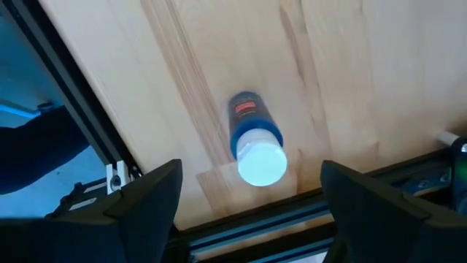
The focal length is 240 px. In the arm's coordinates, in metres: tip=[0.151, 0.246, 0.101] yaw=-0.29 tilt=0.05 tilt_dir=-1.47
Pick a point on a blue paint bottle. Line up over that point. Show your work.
Blue paint bottle: pixel (257, 141)
Where the gripper would land: (252, 154)
Error right in the image ≈ 0.003 m
Error up in the image ≈ 0.005 m
Image right, in the arm's axes = (cos(yaw), sin(yaw)) = (cos(-0.29), sin(-0.29)) = (0.958, -0.286)
Image up, in the arm's axes = (-sin(yaw), cos(yaw)) = (0.286, 0.958)
Move = error right × image right + error up × image up = 0.003 × (0.958, -0.286) + 0.005 × (0.286, 0.958) = (0.004, 0.004) m
Target = tip + move = (0.151, 0.246) + (0.004, 0.004) = (0.155, 0.250) m
Length of the move = √(0.004² + 0.004²) = 0.006 m
Lined up before the move (within 0.02 m)? 0.006 < 0.02, so yes
